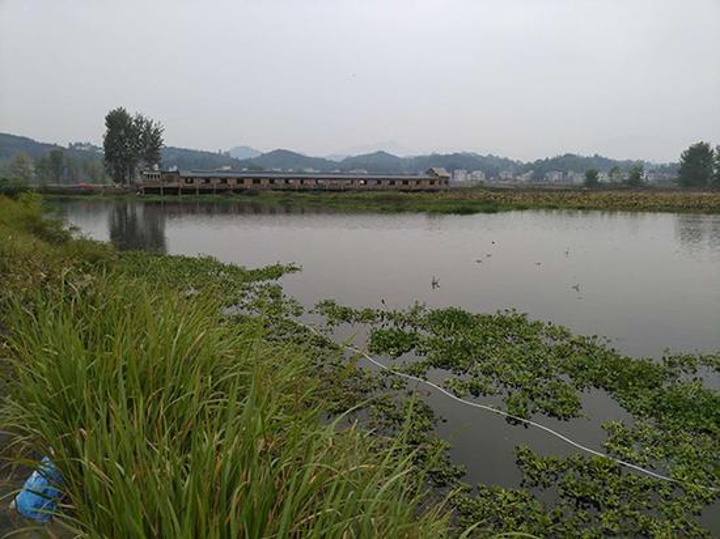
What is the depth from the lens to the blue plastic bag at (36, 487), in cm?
285.2
